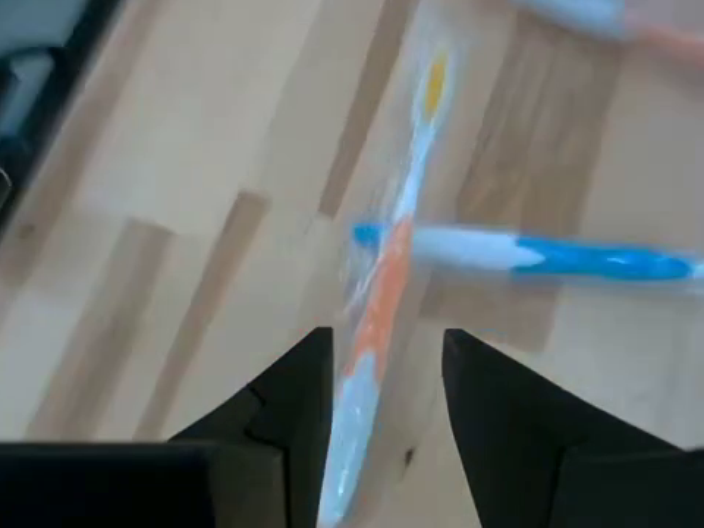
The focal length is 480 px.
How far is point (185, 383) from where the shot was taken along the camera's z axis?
0.184 meters

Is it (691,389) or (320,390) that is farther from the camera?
(691,389)

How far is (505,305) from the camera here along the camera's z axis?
0.179 metres

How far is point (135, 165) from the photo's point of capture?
0.211 meters

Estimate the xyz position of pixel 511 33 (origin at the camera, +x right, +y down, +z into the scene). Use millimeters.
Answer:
(69, -100, 207)

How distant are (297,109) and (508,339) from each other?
0.130 m

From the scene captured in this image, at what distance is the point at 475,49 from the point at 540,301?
11.2 cm

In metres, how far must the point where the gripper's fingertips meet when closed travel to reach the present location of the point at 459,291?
0.080

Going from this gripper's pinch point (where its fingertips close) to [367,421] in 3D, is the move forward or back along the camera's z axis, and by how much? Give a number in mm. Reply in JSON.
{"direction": "forward", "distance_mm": 64}

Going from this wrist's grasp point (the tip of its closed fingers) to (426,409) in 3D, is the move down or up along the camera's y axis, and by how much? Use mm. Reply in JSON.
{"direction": "down", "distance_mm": 34}

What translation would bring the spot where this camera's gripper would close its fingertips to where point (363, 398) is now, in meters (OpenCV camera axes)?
(-0.004, 0.031, 0.066)

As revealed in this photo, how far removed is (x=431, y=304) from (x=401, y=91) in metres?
0.093

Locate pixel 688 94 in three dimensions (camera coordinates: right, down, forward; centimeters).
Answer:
(13.4, -6.8, 19.1)

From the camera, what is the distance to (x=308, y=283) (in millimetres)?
189

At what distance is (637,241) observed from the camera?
180 millimetres

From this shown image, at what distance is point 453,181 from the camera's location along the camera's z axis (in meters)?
0.193

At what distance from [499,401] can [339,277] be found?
0.391ft

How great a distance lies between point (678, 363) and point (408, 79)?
15.1 centimetres

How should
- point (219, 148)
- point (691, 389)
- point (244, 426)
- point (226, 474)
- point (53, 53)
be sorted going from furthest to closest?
point (53, 53) → point (219, 148) → point (691, 389) → point (244, 426) → point (226, 474)

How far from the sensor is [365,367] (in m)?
0.178

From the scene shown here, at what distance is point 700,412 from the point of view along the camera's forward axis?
0.163m

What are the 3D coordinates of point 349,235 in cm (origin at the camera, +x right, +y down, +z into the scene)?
(-0.1, -1.1, 19.2)

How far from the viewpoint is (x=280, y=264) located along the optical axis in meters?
0.192

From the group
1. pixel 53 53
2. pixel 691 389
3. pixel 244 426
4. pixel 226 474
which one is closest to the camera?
pixel 226 474

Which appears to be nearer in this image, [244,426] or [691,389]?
[244,426]

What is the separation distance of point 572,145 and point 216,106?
15.3cm

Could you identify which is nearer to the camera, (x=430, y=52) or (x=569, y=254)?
(x=569, y=254)
